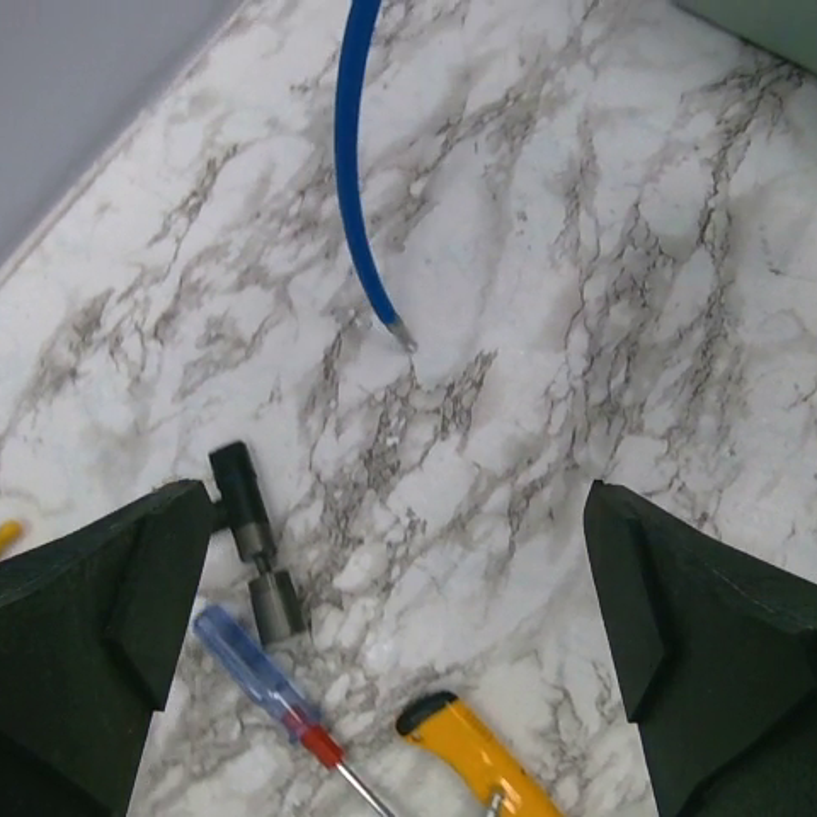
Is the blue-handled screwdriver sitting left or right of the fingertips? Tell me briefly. Left for the blue-handled screwdriver.
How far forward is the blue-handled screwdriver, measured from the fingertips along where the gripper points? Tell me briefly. Estimated 7.7 centimetres.
